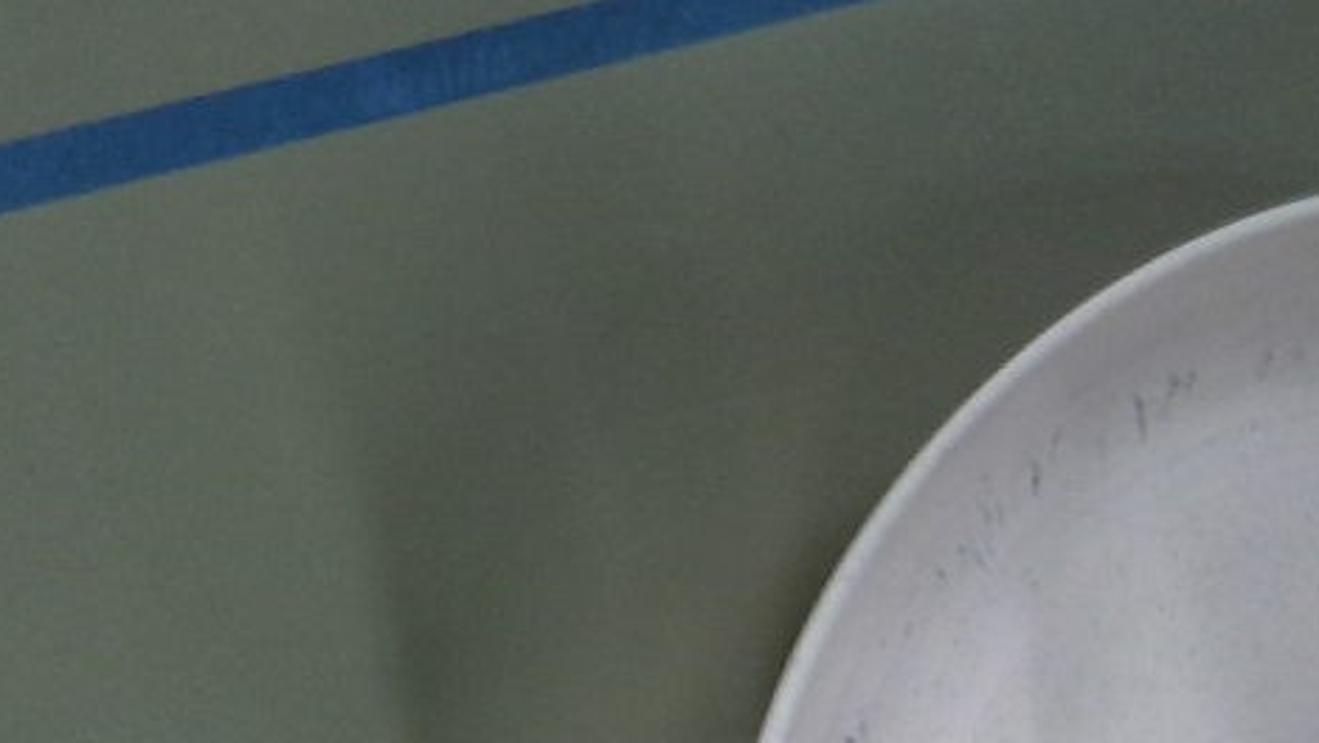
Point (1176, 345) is 1.9 centimeters above the table.
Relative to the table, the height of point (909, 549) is 2.0 centimeters.
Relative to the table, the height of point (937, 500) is 2.1 centimeters.
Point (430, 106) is 0.0 centimeters above the table.
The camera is 19.4 centimeters above the table.
